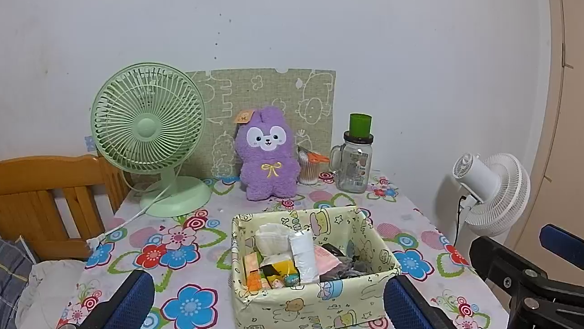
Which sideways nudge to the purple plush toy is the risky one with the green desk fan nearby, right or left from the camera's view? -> left
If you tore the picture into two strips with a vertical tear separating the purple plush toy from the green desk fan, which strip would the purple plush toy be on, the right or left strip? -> right
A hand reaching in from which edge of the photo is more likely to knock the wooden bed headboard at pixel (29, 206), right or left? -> left
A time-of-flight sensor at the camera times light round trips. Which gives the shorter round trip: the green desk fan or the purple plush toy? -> the green desk fan
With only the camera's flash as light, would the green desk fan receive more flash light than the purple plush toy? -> yes
